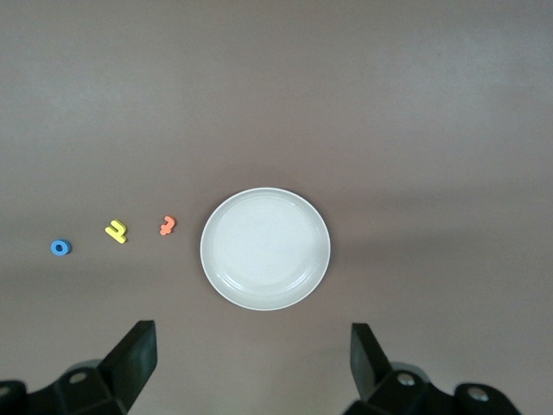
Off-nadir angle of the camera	13°
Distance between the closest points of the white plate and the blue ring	8 inches
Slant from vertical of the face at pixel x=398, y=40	90°
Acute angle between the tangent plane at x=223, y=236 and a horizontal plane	12°
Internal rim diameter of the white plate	7 inches
